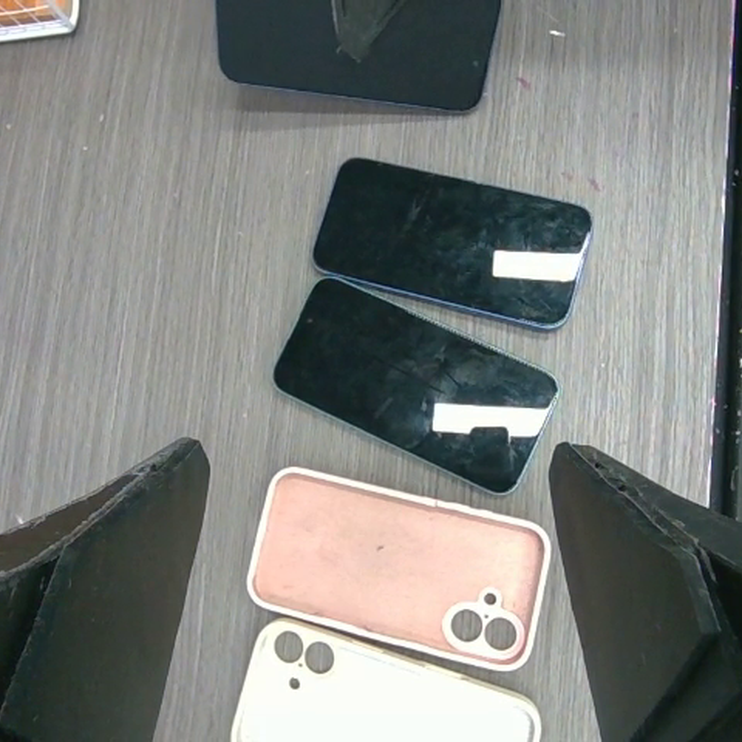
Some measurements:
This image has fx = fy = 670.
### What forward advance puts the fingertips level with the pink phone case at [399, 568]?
The forward distance from the fingertips along the approach axis to the pink phone case is 66 mm.

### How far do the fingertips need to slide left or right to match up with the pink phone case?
The left-right offset of the pink phone case with respect to the end effector is 2 mm right.

